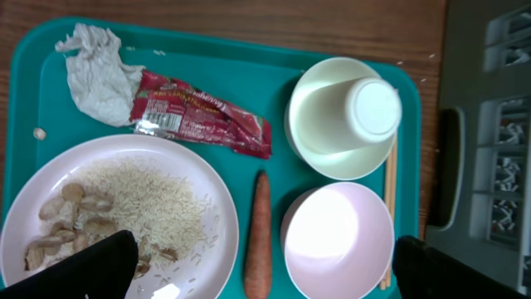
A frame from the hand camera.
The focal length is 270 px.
> Please determine the vector pointing from the gripper's fingertips to the red wrapper, with components in millimeters along the camera axes (x right, y down, z forward).
[-79, -68, 147]
> Tell me the x, y, z offset in millimeters from the gripper's fingertips to the cup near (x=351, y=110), along camera axes x right, y down, z forward.
[70, -66, 123]
